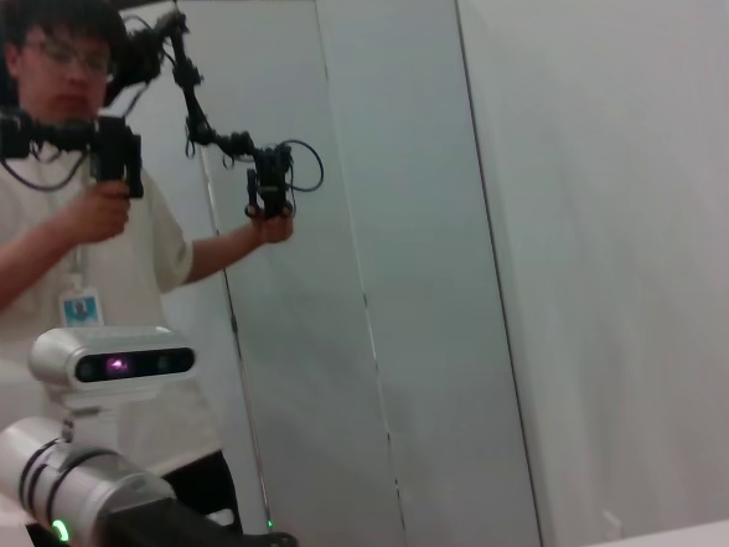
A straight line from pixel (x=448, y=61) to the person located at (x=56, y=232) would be 1.4 m long.
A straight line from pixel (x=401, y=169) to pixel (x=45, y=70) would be 1.1 m long.
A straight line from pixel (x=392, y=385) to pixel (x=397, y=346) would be 0.1 m long.
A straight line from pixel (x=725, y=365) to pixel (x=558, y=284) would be 0.6 m long.
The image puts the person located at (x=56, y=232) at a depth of 1.0 m.
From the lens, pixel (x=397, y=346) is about 2.1 m away.
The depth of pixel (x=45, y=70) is 1.2 m.
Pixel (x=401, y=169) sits 2.1 m from the camera.
